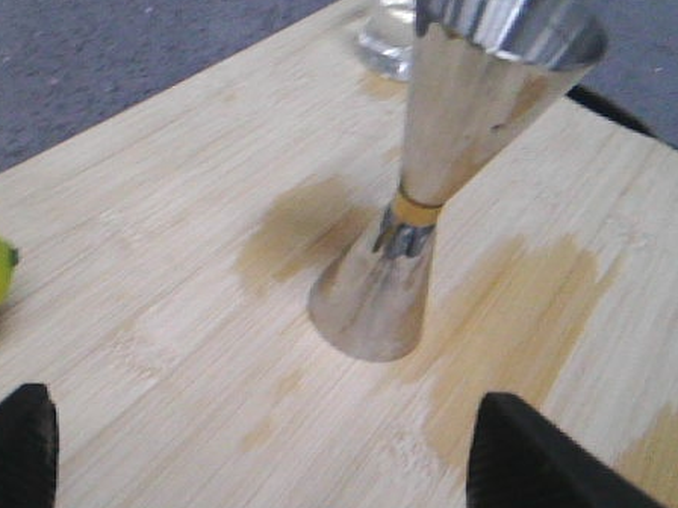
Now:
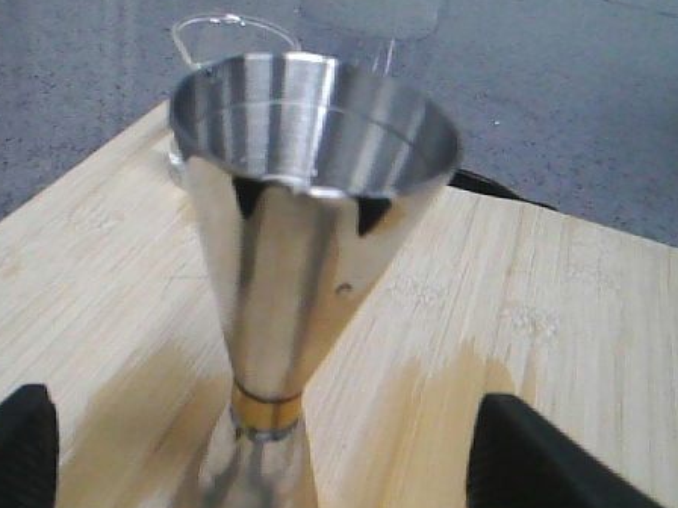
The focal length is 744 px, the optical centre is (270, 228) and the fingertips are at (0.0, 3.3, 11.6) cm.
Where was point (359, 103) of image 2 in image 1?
[542, 10]
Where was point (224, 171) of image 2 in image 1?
[444, 31]
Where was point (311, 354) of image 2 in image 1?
[459, 174]
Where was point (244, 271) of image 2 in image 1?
[434, 100]
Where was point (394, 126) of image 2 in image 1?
[562, 30]
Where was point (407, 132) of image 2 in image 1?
[569, 36]
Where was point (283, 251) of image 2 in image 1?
[460, 94]
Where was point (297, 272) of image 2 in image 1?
[465, 111]
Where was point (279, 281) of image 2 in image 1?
[451, 114]
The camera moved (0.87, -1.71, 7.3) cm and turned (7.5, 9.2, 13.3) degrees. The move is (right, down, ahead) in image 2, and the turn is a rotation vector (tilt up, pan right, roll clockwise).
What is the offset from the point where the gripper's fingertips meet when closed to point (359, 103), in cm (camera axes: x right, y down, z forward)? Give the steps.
In image 1: (542, 10)
Lens distortion: small, but the shift is too small to rely on once the turn is undone
Estimated depth ~ 14.1 cm
Right of the camera = (x - centre x) * depth / focal length = (359 - 270) * 14.1 / 744 = 1.7 cm
Down from the camera = (y - centre y) * depth / focal length = (103 - 228) * 14.1 / 744 = -2.4 cm
From the fingertips = (right, down, depth) - fingertips = (1.7, -2.4, 14.1) - (0.0, 3.3, 11.6) = (1.7, -5.7, 2.5) cm
Between the fingers? no
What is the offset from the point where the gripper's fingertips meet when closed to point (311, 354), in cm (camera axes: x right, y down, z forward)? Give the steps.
In image 1: (459, 174)
Lens distortion: small
Corrected for the turn = (459, 174) rotated by (-7.5, -9.2, -13.3) degrees = (330, 244)
Disparity in y = 244 - 354 = -110 px
Pixels from centre = 244 - 228 = 16 px
Depth = (focal length * move down - pixels from centre * move ahead) / disparity = (744 * (-1.71) - 16 * 7.3) / (-110) = (-1272.24 - 116.8) / (-110) = -1389.04 / (-110) = 12.6 cm
Right of the camera = (x - centre x) * depth / focal length = (311 - 270) * 12.6 / 744 = 0.7 cm
Down from the camera = (y - centre y) * depth / focal length = (354 - 228) * 12.6 / 744 = 2.1 cm
From the fingertips = (right, down, depth) - fingertips = (0.7, 2.1, 12.6) - (0.0, 3.3, 11.6) = (0.7, -1.2, 1.0) cm
Between the fingers? maybe
